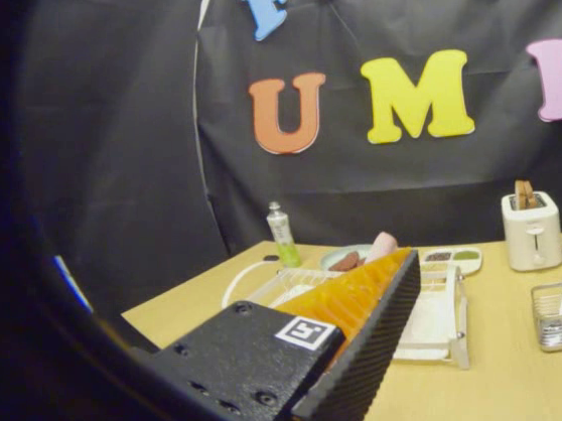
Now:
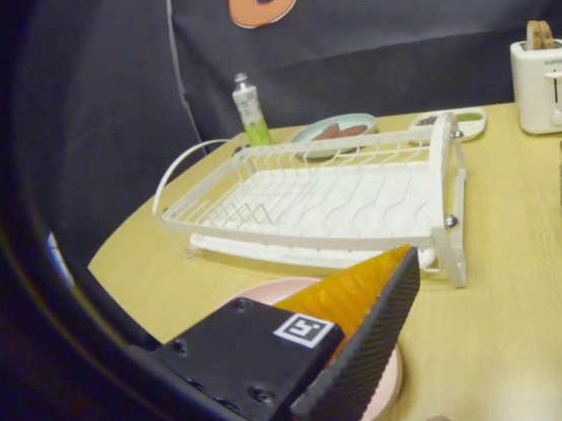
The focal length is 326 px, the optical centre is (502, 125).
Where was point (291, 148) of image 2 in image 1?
[324, 273]
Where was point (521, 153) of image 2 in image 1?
[509, 285]
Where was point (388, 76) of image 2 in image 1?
[398, 213]
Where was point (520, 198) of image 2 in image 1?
[507, 322]
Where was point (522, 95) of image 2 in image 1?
[510, 243]
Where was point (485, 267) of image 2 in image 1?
[481, 365]
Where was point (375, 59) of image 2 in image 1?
[387, 198]
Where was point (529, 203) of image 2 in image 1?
[513, 326]
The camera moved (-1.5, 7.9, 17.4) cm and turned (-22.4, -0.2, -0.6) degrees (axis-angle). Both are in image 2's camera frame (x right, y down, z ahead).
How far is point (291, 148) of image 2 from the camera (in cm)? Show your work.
Match in image 1: (324, 273)
Lens distortion: too large to triangulate
Estimated depth ≈ 44.1 cm
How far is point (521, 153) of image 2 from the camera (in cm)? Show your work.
Match in image 1: (509, 285)
Lens distortion: too large to triangulate
Estimated depth ≈ 53.3 cm
